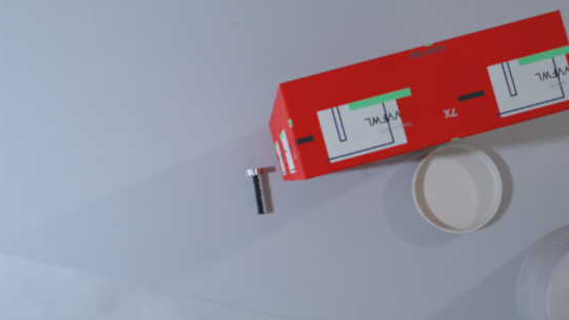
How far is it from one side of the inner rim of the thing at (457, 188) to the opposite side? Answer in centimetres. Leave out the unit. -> 6.6
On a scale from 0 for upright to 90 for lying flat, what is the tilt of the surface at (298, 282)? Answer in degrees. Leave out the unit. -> 90
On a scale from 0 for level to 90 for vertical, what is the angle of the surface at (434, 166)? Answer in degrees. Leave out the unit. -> 0
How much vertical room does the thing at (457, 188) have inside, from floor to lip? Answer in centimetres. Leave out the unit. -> 0.8
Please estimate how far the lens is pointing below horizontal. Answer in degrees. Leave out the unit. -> 86
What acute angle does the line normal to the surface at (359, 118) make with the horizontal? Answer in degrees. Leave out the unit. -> 90
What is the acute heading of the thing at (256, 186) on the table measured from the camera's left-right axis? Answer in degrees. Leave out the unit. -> 81
